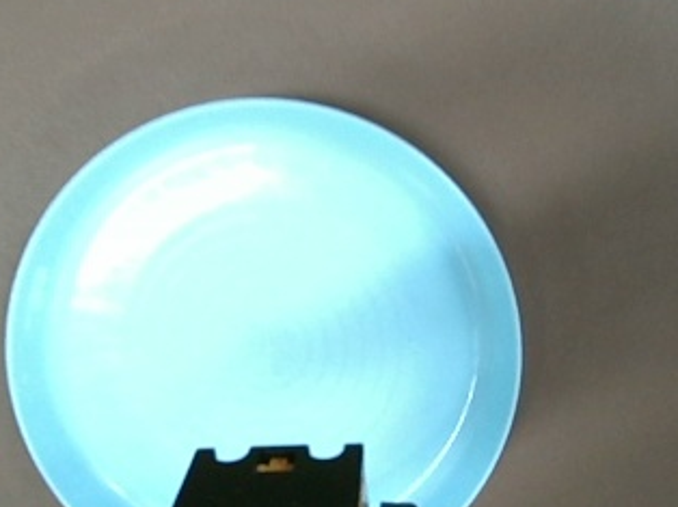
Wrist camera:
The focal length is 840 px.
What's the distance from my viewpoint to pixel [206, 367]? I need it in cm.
30.7 centimeters
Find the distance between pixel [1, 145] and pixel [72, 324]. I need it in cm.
7.1 centimeters
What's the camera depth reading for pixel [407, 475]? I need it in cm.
31.2 centimeters
